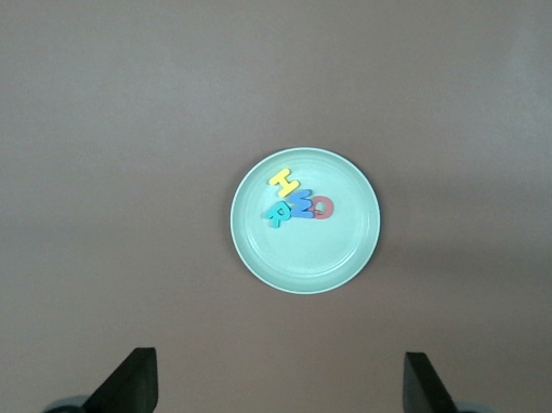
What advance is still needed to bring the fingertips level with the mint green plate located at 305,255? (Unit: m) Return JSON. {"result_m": 0.423}
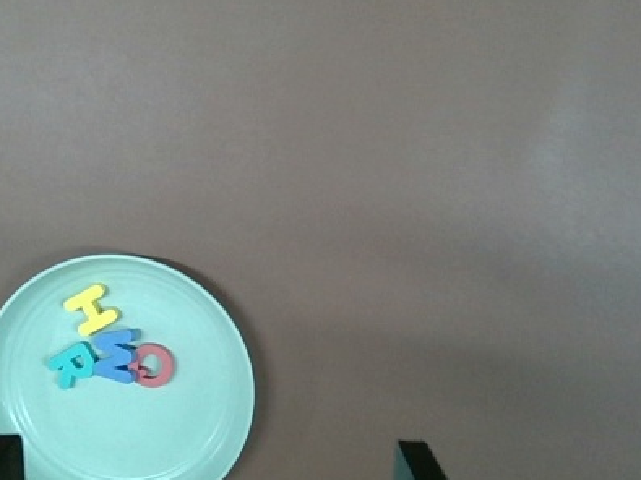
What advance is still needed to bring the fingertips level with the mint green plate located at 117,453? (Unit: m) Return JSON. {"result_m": 0.299}
